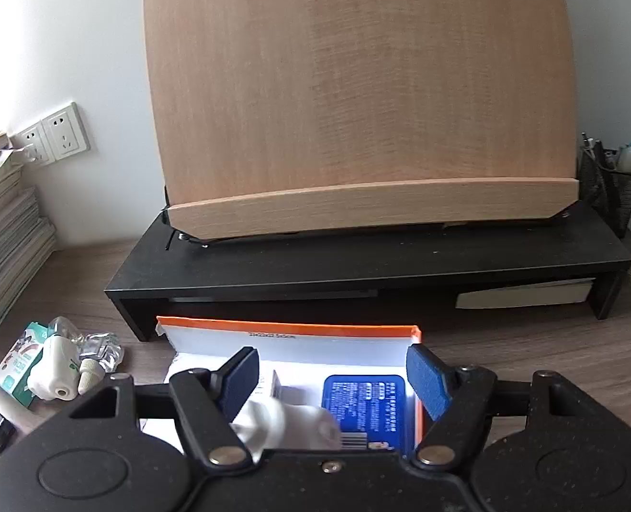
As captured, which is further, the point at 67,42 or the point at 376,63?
the point at 67,42

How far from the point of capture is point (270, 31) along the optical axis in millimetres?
258

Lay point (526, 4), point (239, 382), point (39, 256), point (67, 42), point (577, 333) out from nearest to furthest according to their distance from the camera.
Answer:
point (239, 382) < point (526, 4) < point (577, 333) < point (67, 42) < point (39, 256)

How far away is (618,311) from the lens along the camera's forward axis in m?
0.266

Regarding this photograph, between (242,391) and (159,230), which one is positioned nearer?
(242,391)

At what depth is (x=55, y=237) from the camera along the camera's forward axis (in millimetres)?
573

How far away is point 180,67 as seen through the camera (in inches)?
10.97

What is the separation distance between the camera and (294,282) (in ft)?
0.904

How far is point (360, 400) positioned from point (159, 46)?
0.347m

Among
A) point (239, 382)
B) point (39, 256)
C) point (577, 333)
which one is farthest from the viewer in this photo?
point (39, 256)

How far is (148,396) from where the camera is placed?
3.29 inches

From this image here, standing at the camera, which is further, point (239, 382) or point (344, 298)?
point (344, 298)

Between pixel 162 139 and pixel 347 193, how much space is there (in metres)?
0.184

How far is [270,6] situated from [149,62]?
12.7 cm

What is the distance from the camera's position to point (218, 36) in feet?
0.864

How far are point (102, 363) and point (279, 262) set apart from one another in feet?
0.714

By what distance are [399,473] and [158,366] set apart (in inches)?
12.94

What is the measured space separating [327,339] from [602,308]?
0.871ft

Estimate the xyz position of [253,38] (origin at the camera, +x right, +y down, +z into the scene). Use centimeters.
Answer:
(-5.5, -18.6, 26.2)

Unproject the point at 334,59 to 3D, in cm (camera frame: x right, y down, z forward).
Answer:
(1.4, -16.2, 26.2)

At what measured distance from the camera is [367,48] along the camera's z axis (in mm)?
254

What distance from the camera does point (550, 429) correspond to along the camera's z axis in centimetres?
5.4

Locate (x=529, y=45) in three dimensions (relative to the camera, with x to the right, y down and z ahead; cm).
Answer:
(17.9, -18.3, 22.5)
